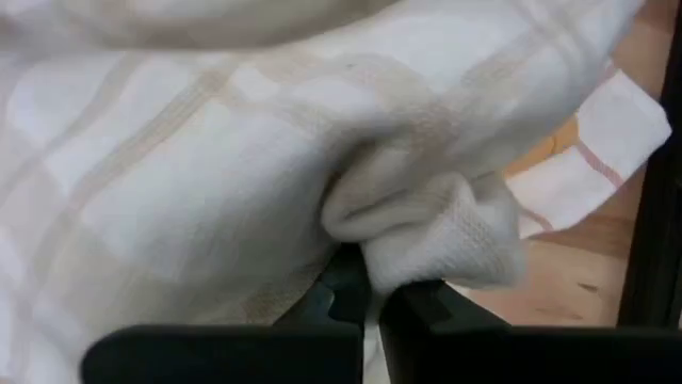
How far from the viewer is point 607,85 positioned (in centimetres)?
21.5

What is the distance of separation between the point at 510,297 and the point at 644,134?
5.20 inches

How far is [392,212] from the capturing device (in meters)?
0.087

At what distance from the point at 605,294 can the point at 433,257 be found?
0.745 feet

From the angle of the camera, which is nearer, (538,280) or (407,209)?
(407,209)

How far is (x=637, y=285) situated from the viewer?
0.744ft

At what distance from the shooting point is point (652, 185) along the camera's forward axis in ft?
0.750

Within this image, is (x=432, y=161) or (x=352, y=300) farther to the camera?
(x=432, y=161)

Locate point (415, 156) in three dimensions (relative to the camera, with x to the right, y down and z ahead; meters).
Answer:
(0.019, -0.009, 0.089)

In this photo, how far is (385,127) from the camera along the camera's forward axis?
0.287ft

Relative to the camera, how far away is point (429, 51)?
0.300 ft

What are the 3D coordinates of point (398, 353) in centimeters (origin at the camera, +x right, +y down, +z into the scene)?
(1.3, 3.8, 8.0)

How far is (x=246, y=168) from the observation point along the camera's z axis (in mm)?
90

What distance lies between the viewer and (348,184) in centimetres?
9.0

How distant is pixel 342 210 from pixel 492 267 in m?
0.039

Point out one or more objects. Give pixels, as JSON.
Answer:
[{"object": "towel", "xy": [213, 160]}]

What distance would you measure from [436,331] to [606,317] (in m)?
0.247

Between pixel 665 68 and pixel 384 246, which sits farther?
pixel 665 68
